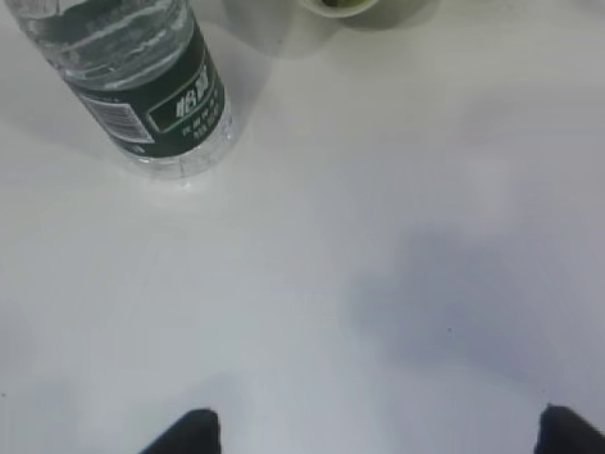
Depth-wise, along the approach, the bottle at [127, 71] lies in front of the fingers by 145 millimetres.
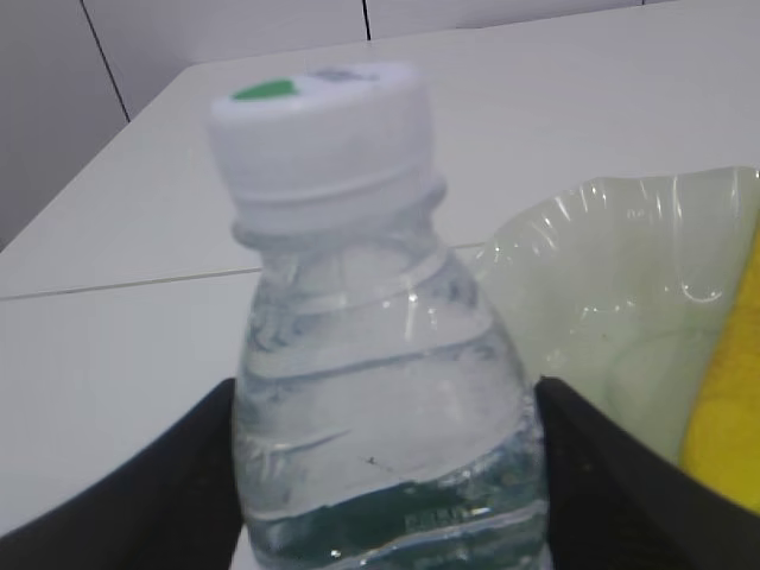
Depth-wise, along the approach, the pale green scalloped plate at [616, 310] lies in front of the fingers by 165 millimetres.
